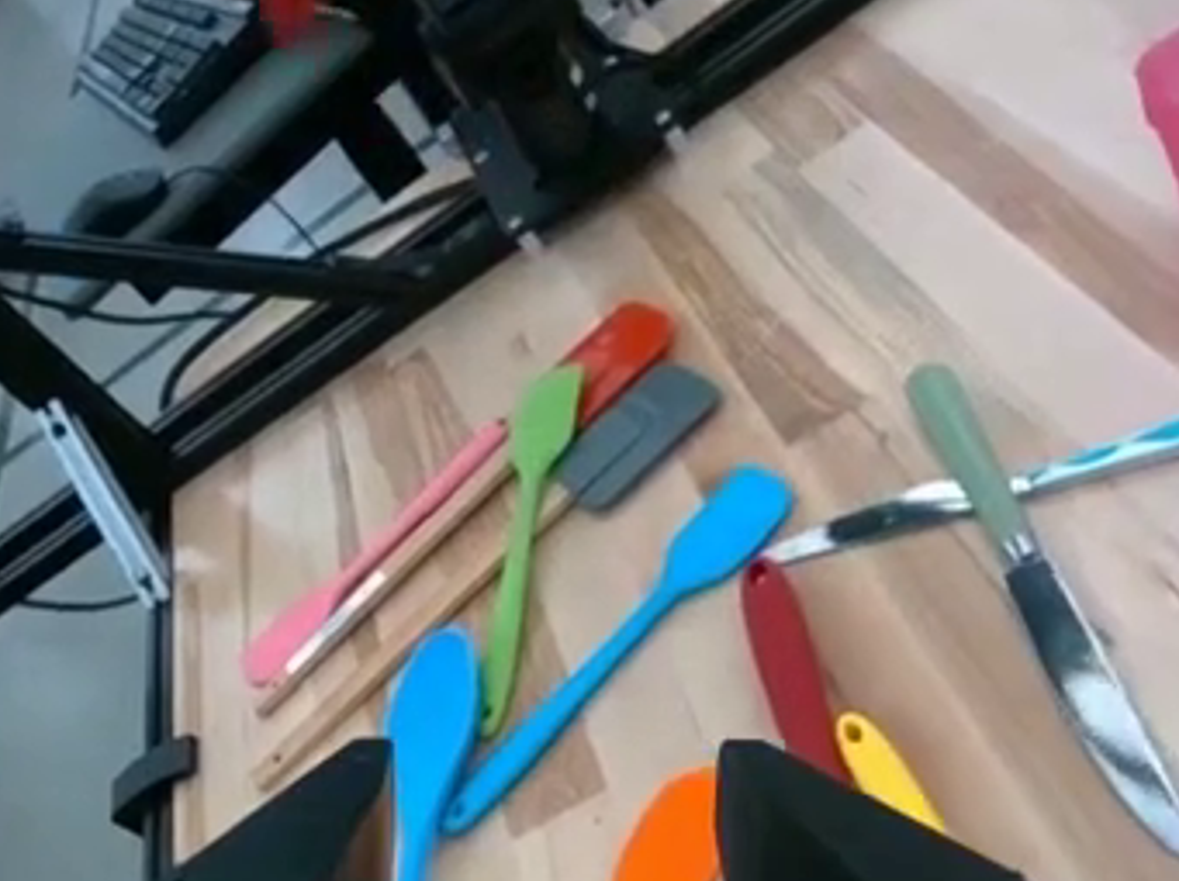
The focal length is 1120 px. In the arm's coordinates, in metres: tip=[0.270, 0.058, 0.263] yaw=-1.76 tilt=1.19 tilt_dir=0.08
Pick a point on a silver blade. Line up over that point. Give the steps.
Silver blade: at (1094, 696)
Going straight down, the gripper lands: below the image
Gap right in the image ~ 0.059 m
Gap up in the image ~ 0.160 m
Image right, in the arm's axes = (cos(yaw), sin(yaw)) = (cos(-1.76), sin(-1.76)) = (-0.188, -0.982)
Image up, in the arm's axes = (-sin(yaw), cos(yaw)) = (0.982, -0.188)
Move = gap right * image right + gap up * image up = 0.059 * (-0.188, -0.982) + 0.160 * (0.982, -0.188) = (0.146, -0.088) m
Target = tip + move = (0.270, 0.058) + (0.146, -0.088) = (0.416, -0.030) m
Length of the move = sqrt(0.146**2 + (-0.088)**2) = 0.170 m
Lined up before moving (within 0.02 m)? 0.170 >= 0.02, so no
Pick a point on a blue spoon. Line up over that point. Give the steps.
Blue spoon: at (717, 540)
Going straight down, the gripper lands: below the image
Gap right in the image ~ -0.048 m
Gap up in the image ~ 0.284 m
Image right, in the arm's axes = (cos(yaw), sin(yaw)) = (cos(-1.76), sin(-1.76)) = (-0.188, -0.982)
Image up, in the arm's axes = (-sin(yaw), cos(yaw)) = (0.982, -0.188)
Move = gap right * image right + gap up * image up = -0.048 * (-0.188, -0.982) + 0.284 * (0.982, -0.188) = (0.288, -0.006) m
Target = tip + move = (0.270, 0.058) + (0.288, -0.006) = (0.558, 0.052) m
Length of the move = sqrt(0.288**2 + (-0.006)**2) = 0.288 m
Lined up before moving (within 0.02 m)? 0.288 >= 0.02, so no
